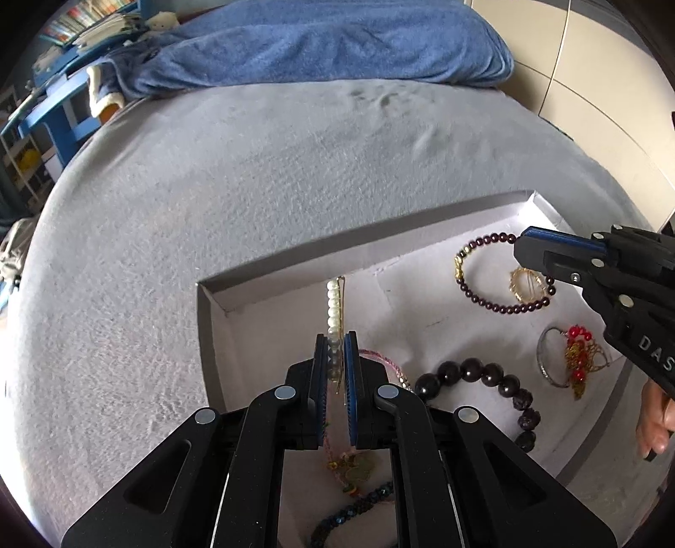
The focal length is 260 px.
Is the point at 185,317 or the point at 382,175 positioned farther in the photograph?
the point at 382,175

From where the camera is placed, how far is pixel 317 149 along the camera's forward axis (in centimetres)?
27.3

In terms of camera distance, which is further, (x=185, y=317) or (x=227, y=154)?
(x=227, y=154)

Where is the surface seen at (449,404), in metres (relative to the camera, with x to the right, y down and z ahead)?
(0.063, 0.071, 0.125)

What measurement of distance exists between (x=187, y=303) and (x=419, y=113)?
44.7cm

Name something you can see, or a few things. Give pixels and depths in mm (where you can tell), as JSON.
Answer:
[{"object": "pearl hair clip", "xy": [333, 304], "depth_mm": 131}, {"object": "big black bead bracelet", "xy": [485, 375]}, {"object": "shallow white box", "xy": [270, 291], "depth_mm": 153}, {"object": "pink cord", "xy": [386, 363]}, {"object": "grey bed cover", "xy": [253, 169], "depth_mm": 249}, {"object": "folded blue blanket", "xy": [338, 42]}]

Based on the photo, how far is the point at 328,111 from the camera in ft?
1.127

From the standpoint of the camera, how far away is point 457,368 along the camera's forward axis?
0.417 ft

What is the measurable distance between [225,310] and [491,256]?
200mm

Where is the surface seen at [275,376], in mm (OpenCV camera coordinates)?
(-34, 54, 133)

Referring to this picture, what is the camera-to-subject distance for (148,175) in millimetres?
250

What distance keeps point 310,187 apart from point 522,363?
22.9 cm

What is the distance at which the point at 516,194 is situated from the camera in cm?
18.6

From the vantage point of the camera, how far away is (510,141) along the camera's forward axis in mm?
361

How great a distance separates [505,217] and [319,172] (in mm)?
188

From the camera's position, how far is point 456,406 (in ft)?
0.406

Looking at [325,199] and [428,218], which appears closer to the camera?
[428,218]

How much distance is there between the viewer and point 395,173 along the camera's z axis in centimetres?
25.4
